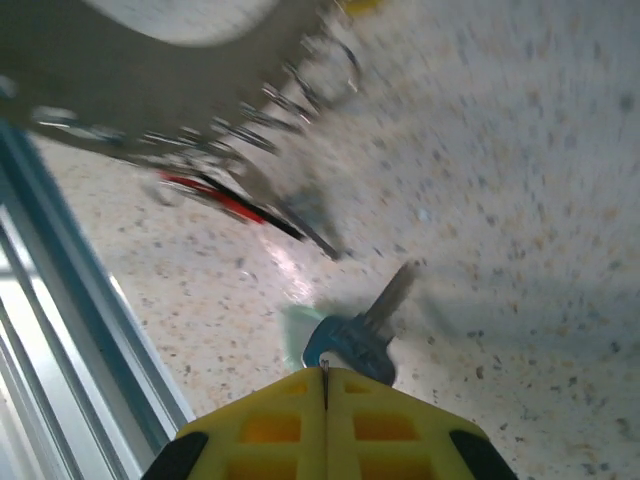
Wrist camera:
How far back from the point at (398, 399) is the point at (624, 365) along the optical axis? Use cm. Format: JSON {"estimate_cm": 3.0}
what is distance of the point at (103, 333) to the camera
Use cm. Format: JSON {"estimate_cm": 20.7}
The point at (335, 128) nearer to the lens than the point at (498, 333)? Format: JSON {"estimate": false}
